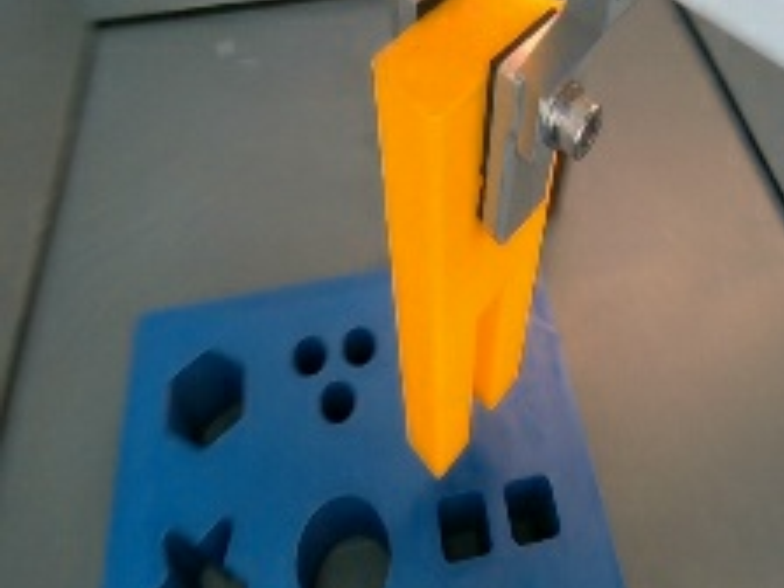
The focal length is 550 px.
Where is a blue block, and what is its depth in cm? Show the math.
Location: (264, 432)
Opposite edges: (117, 498), (600, 498)
Apparent size = 600 - 117 = 483 px
Physical size ≈ 22.9 cm
Distance = focal length · physical size / apparent size = 550 · 22.9 / 483 = 26.1 cm
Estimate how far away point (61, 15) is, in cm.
45.5
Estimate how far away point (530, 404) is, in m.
0.28
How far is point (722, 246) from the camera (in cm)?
38.9
